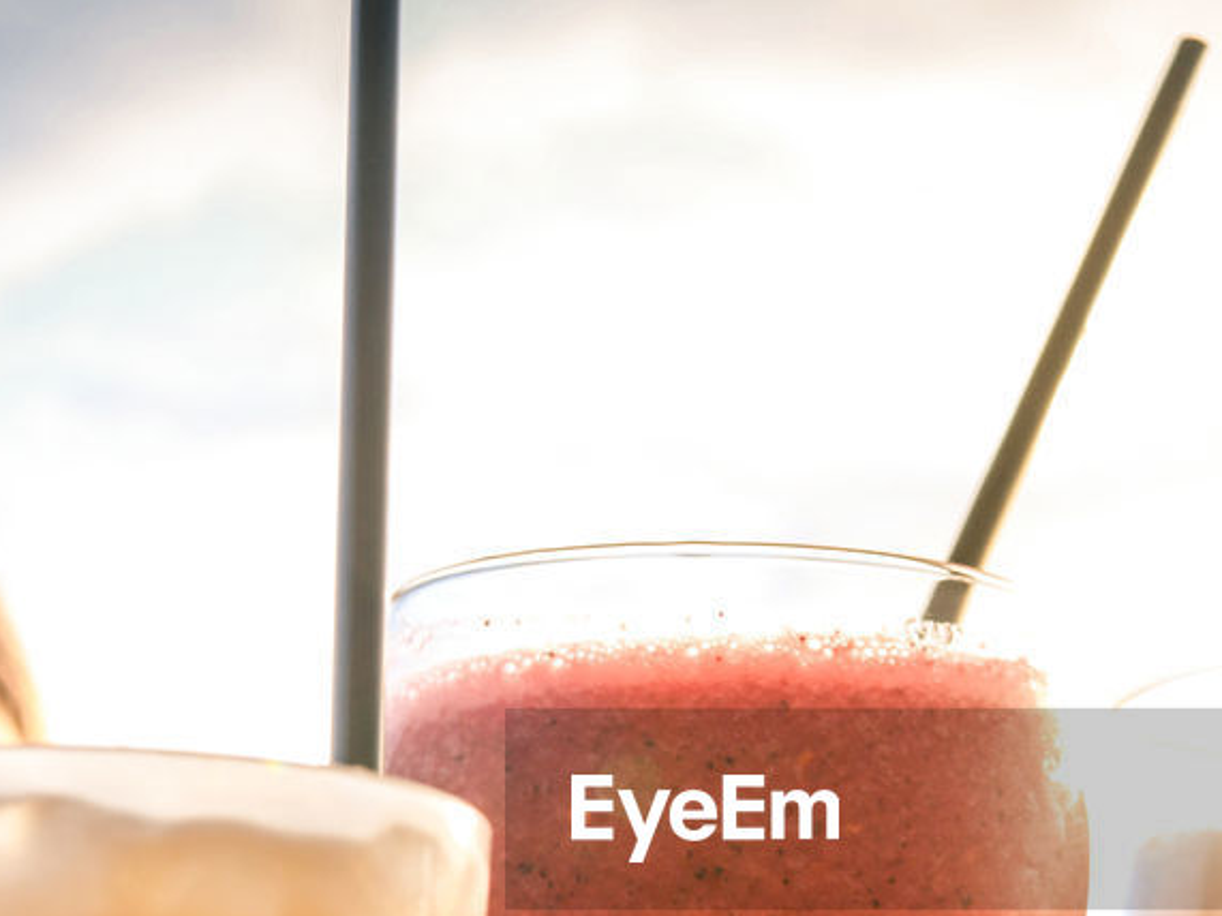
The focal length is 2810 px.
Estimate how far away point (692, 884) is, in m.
0.330
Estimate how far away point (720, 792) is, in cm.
33.2
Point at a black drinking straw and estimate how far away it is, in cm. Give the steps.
Position in the image: (1062, 332)
Edges: (942, 623), (1193, 41)
Size in the image = sqrt((1193 - 942)**2 + (623 - 41)**2) = 634 px
Real size ~ 8.5 cm
Depth = focal length * real size / size in the image = 2810 * 8.5 / 634 = 37.7 cm
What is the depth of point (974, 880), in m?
0.340
